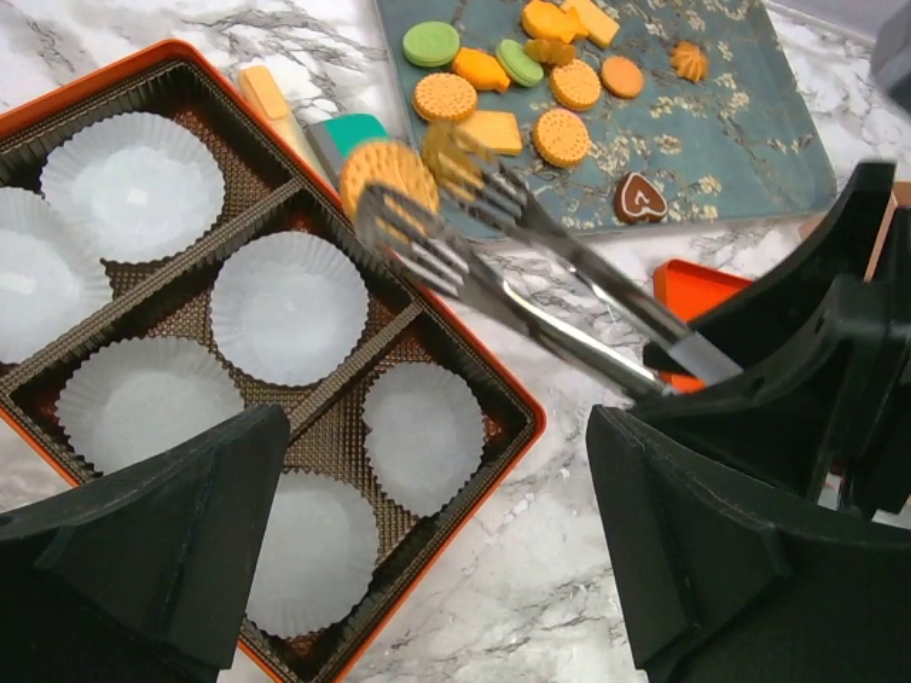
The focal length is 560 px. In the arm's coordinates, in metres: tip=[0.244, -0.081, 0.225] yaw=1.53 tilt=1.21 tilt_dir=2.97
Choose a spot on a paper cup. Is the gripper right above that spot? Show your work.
Paper cup: pixel (134, 181)
Going straight down, the gripper lands at: (336, 477)
Error right in the image ~ -0.134 m
Error up in the image ~ 0.177 m
Image right, in the arm's axes = (cos(yaw), sin(yaw)) = (cos(1.53), sin(1.53)) = (0.041, 0.999)
Image up, in the arm's axes = (-sin(yaw), cos(yaw)) = (-0.999, 0.041)
Move = error right * image right + error up * image up = -0.134 * (0.041, 0.999) + 0.177 * (-0.999, 0.041) = (-0.182, -0.127) m
New position = tip + move = (0.244, -0.081) + (-0.182, -0.127) = (0.062, -0.208) m
Length of the move = sqrt((-0.182)**2 + (-0.127)**2) = 0.222 m
Lined up (within 0.02 m)? 0.222 >= 0.02, so no
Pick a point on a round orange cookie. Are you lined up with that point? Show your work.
Round orange cookie: pixel (561, 138)
Going straight down, the gripper lands at: (336, 477)
Error right in the image ~ 0.159 m
Error up in the image ~ 0.271 m
Image right, in the arm's axes = (cos(yaw), sin(yaw)) = (cos(1.53), sin(1.53)) = (0.041, 0.999)
Image up, in the arm's axes = (-sin(yaw), cos(yaw)) = (-0.999, 0.041)
Move = error right * image right + error up * image up = 0.159 * (0.041, 0.999) + 0.271 * (-0.999, 0.041) = (-0.264, 0.170) m
New position = tip + move = (0.244, -0.081) + (-0.264, 0.170) = (-0.020, 0.089) m
Length of the move = sqrt((-0.264)**2 + 0.170**2) = 0.314 m
Lined up (within 0.02 m)? 0.314 >= 0.02, so no
